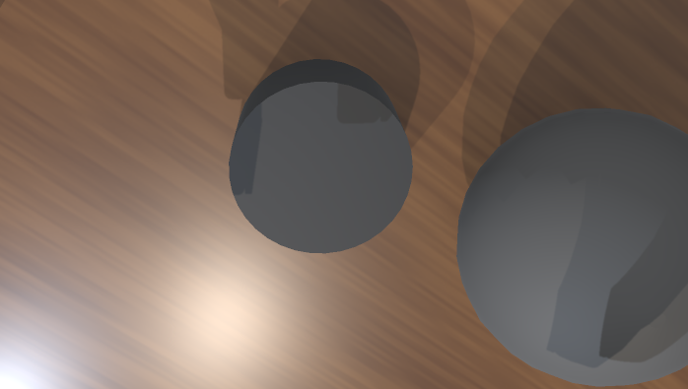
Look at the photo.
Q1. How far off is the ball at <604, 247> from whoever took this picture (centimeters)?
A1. Approximately 14.5 centimeters.

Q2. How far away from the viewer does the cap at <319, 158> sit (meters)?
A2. Approximately 0.174 meters.

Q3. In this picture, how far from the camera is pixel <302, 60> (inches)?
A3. Approximately 7.4 inches.

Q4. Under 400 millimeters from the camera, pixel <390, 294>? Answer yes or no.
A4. Yes.

